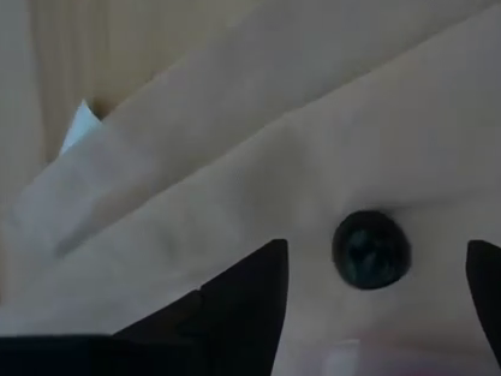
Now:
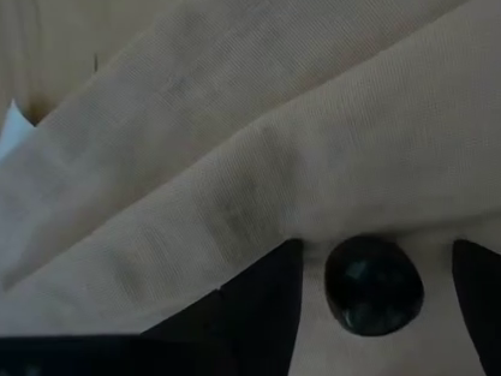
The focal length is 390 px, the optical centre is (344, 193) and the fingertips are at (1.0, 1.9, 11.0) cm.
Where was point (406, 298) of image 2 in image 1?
[398, 259]
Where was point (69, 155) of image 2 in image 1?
[123, 148]
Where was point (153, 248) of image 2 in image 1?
[187, 220]
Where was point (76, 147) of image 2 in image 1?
[130, 141]
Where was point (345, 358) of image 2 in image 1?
[345, 309]
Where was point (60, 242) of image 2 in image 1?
[112, 215]
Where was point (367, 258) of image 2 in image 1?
[366, 228]
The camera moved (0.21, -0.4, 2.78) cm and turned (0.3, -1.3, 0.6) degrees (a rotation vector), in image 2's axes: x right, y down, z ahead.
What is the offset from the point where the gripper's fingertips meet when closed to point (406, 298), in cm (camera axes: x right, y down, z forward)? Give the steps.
Match in image 1: (398, 259)
Lens distortion: small
Corrected for the turn = (398, 259) rotated by (-0.3, 1.3, -0.6) degrees = (408, 261)
Parallax in y = 261 - 298 = -37 px
Pixels from centre = 261 - 193 = 68 px
Depth = (focal length · move down - pixels from centre · move ahead) / parallax = (390 · (-0.4) - 68 · 2.78) / (-37) = (-156 - 189.04) / (-37) = -345.04 / (-37) = 9.3 cm
Right of the camera = (x - centre x) · depth / focal length = (406 - 344) · 9.3 / 390 = 1.5 cm
Down from the camera = (y - centre y) · depth / focal length = (298 - 193) · 9.3 / 390 = 2.5 cm
From the fingertips = (right, down, depth) - fingertips = (1.5, 2.5, 9.3) - (1.0, 1.9, 11.0) = (0.5, 0.6, -1.7) cm
Would the fingertips close on that exact spot? yes
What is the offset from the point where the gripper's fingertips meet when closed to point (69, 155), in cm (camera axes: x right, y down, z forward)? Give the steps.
Match in image 1: (123, 148)
Lens distortion: small
Corrected for the turn = (123, 148) rotated by (-0.3, 1.3, -0.6) degrees = (134, 153)
Parallax in x = 134 - 69 = 65 px
Pixels from centre = 134 - 344 = -210 px
Depth = (focal length · move right - pixels from centre · move ahead) / parallax = (390 · 0.21 - (-210) · 2.78) / 65 = (81.9 - (-583.8)) / 65 = 665.7 / 65 = 10.2 cm
Right of the camera = (x - centre x) · depth / focal length = (69 - 344) · 10.2 / 390 = -7.2 cm
Down from the camera = (y - centre y) · depth / focal length = (155 - 193) · 10.2 / 390 = -1.0 cm
From the fingertips = (right, down, depth) - fingertips = (-7.2, -1.0, 10.2) - (1.0, 1.9, 11.0) = (-8.2, -2.9, -0.8) cm
Would the fingertips close on that exact spot? no
